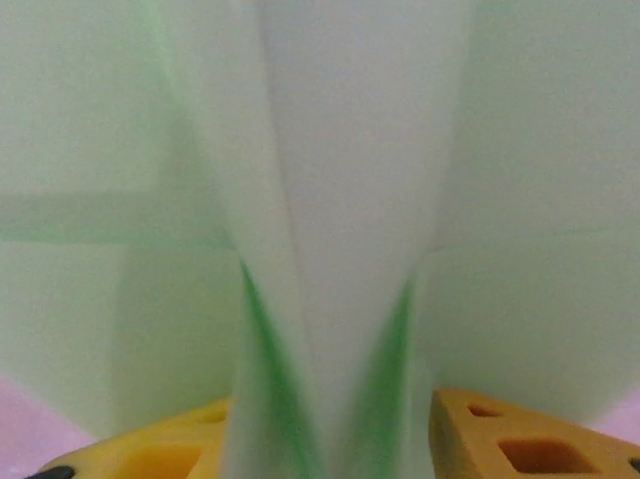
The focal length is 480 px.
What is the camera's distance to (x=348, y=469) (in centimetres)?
9.6

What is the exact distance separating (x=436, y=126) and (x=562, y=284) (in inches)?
1.43

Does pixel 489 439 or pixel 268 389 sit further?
pixel 268 389

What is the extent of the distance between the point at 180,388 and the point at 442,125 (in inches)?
2.88

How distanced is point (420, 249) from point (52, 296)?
7.3 centimetres

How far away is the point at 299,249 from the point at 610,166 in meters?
0.057

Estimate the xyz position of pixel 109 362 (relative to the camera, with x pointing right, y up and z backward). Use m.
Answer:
(-0.043, -0.025, -0.098)

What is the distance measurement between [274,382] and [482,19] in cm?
7.7

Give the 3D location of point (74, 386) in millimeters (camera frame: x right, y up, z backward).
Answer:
(-52, -31, -102)

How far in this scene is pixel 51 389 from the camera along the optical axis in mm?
104

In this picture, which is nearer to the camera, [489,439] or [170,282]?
[489,439]

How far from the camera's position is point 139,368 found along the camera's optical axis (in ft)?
0.321

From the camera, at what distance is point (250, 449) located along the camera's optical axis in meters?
0.080

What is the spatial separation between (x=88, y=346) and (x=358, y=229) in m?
0.060

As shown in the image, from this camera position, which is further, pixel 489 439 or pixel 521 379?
pixel 521 379

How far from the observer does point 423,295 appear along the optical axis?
91 mm

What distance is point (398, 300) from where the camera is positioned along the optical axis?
0.093m

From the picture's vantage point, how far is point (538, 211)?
0.266 feet

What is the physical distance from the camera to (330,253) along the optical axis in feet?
0.304

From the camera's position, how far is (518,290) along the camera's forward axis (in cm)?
8.5

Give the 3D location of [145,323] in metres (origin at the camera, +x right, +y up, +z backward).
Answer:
(-0.034, -0.017, -0.095)
